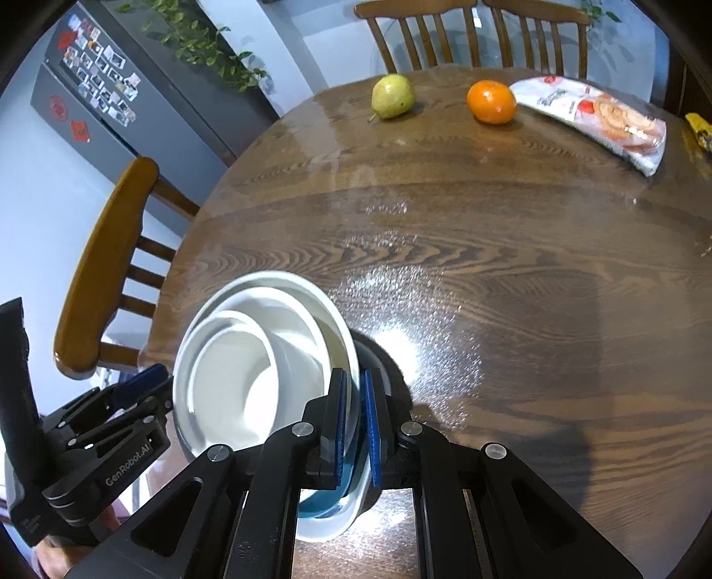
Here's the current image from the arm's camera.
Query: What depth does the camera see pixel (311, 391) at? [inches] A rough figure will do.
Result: 5 in
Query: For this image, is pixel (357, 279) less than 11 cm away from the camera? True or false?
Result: false
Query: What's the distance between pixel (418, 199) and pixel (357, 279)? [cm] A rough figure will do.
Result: 10 cm
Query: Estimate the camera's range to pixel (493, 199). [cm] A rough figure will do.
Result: 21 cm
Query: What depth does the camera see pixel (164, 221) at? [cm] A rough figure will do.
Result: 138 cm
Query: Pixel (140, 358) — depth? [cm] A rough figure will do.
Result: 30 cm
